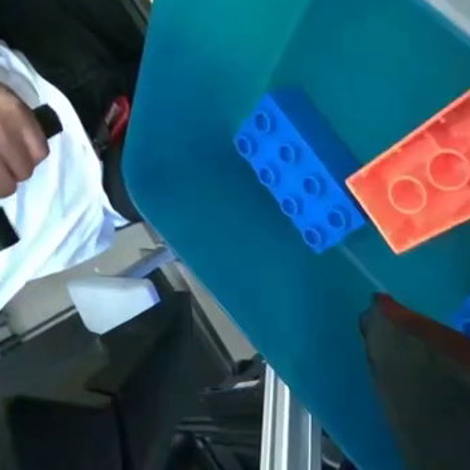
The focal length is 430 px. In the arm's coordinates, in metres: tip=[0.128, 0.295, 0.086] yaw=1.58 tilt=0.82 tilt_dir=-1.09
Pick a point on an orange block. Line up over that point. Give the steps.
Orange block: at (468, 161)
Spot straight below the gripper: (409, 194)
Error right in the picture ≈ 0.013 m
Error up in the picture ≈ 0.017 m
Picture right, in the arm's axes = (cos(yaw), sin(yaw)) = (cos(1.58), sin(1.58)) = (-0.009, 1.000)
Picture up, in the arm's axes = (-sin(yaw), cos(yaw)) = (-1.000, -0.009)
Move = error right · picture right + error up · picture up = 0.013 · (-0.009, 1.000) + 0.017 · (-1.000, -0.009) = (-0.017, 0.013) m
New position = tip + move = (0.128, 0.295) + (-0.017, 0.013) = (0.111, 0.308) m
Length of the move = √((-0.017)² + 0.013²) = 0.021 m
Lined up before moving (within 0.02 m)? 0.021 ≥ 0.02, so no
